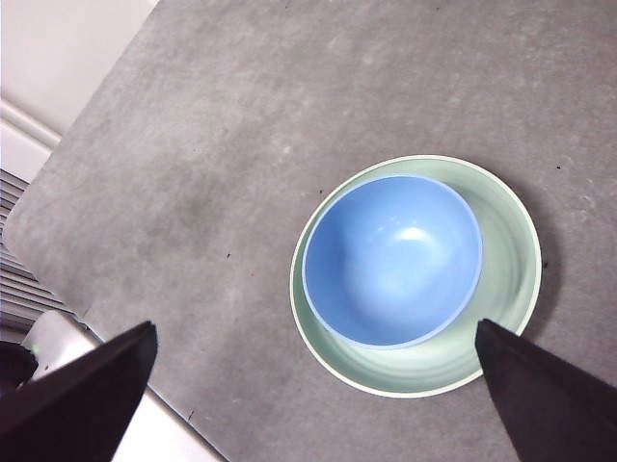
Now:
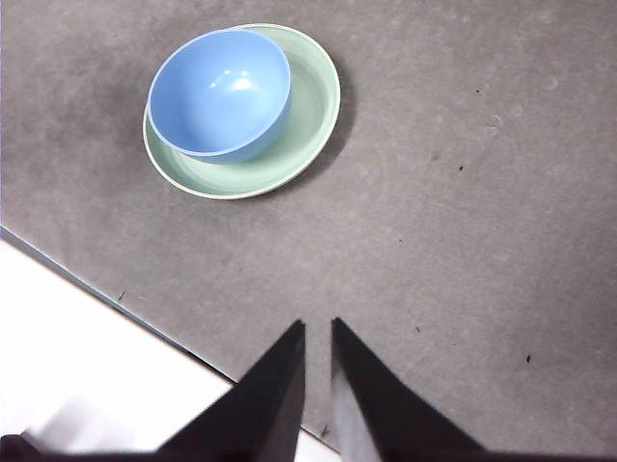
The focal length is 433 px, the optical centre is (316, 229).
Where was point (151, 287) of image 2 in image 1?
[217, 406]
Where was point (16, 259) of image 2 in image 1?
hidden
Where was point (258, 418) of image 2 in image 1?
on the gripper
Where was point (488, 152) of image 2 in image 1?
[580, 243]
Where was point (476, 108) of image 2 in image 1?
[560, 188]
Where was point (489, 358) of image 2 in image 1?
out of view
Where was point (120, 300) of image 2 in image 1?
[190, 419]
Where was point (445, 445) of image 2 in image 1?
on the gripper
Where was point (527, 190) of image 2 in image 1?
out of view
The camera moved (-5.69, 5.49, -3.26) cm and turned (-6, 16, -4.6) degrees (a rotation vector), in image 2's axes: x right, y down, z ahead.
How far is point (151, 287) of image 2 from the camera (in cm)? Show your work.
In image 1: (217, 406)
Lens distortion: small
Corrected for the turn = (217, 406) rotated by (6, -16, 4.6) degrees = (70, 358)
Shift in x = 70 - 151 = -81 px
Pixels from centre = 70 - 316 = -246 px
Depth = (focal length * move right - pixels from centre * move ahead) / shift = (433 * (-5.69) - (-246) * (-3.26)) / (-81) = (-2463.77 - 801.96) / (-81) = -3265.73 / (-81) = 40.3 cm
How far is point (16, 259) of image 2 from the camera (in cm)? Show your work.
In image 1: hidden, so can't triangulate
Depth: about 43.3 cm
